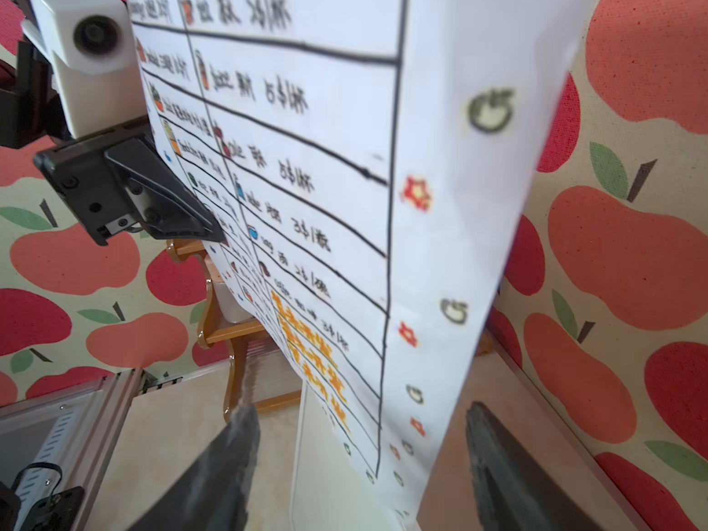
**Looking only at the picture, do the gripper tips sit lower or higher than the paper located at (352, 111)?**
lower

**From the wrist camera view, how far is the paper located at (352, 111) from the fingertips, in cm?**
8.3

